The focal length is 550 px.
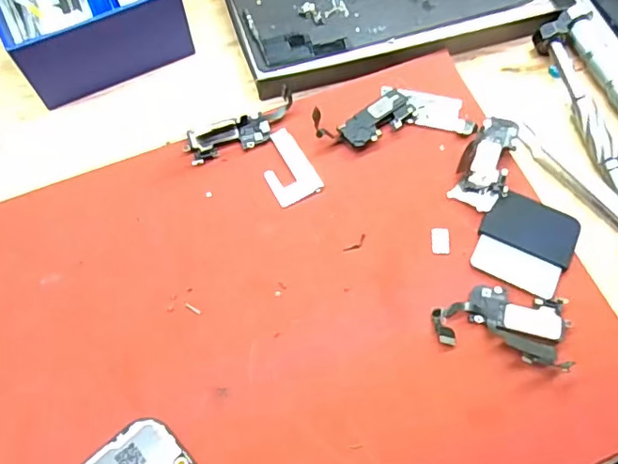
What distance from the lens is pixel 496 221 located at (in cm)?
24.2

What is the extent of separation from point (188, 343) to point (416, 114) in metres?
0.15

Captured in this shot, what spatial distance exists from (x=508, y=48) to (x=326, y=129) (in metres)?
0.11

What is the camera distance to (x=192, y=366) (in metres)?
0.22

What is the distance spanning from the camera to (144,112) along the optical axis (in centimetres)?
28.1

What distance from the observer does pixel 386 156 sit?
257 mm

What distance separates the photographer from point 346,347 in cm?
22.3

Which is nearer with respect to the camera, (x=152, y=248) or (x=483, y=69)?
(x=152, y=248)

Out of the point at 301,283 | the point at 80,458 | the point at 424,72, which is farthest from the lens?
the point at 424,72

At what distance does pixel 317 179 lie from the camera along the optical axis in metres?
0.25

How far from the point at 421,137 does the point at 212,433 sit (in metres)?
0.16

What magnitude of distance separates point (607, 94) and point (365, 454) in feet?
0.69

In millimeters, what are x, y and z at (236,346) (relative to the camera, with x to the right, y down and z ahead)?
(-29, 46, 222)

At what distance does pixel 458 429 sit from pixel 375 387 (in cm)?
3.5

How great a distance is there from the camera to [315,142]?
0.26 meters

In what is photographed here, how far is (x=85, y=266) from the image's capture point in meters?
0.23

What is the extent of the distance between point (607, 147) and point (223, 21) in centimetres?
20.3

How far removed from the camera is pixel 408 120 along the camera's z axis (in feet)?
0.86

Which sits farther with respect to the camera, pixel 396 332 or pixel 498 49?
pixel 498 49

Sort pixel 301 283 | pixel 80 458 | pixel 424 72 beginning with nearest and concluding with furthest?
pixel 80 458 < pixel 301 283 < pixel 424 72

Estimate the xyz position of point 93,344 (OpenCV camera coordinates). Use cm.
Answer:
(-8.6, 4.5, 22.1)

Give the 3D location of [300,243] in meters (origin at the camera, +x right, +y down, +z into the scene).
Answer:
(-0.004, 0.005, 0.242)

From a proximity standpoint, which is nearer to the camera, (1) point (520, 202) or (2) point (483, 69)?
(1) point (520, 202)
